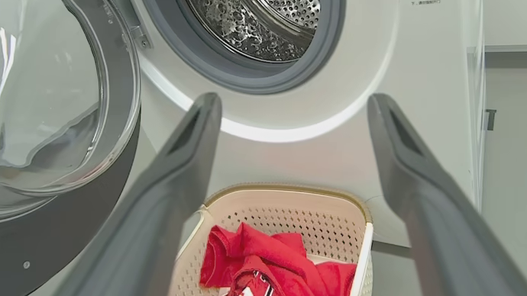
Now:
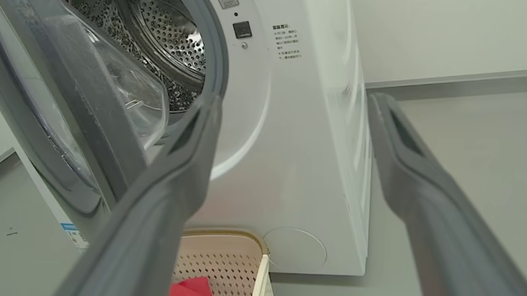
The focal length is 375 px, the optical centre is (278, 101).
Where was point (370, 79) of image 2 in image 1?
[489, 41]
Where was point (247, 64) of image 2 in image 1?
[369, 10]
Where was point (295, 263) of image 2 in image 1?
[395, 234]
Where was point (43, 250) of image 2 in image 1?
hidden
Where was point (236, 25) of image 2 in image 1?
out of view
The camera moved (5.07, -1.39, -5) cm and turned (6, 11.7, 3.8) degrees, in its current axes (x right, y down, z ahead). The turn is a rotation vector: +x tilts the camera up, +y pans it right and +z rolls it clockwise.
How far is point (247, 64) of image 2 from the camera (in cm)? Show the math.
In image 1: (369, 10)
Lens distortion: small
With the camera's turn undone = (369, 10) rotated by (-6, -11.7, -3.8) degrees = (285, 50)
Shift in x = 285 − 247 = 38 px
Pixels from centre = 285 − 278 = 7 px
Depth = (focal length × move right − pixels from centre × move ahead) / shift = (375 × 5.07 − 7 × (-5)) / 38 = (1901.25 − (-35)) / 38 = 1936.25 / 38 = 51.0 cm
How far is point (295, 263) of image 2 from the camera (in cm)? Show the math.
In image 1: (395, 234)
Lens distortion: small
With the camera's turn undone = (395, 234) rotated by (-6, -11.7, -3.8) degrees = (328, 267)
Shift in x = 328 − 295 = 33 px
Pixels from centre = 328 − 278 = 50 px
Depth = (focal length × move right − pixels from centre × move ahead) / shift = (375 × 5.07 − 50 × (-5)) / 33 = (1901.25 − (-250)) / 33 = 2151.25 / 33 = 65.2 cm
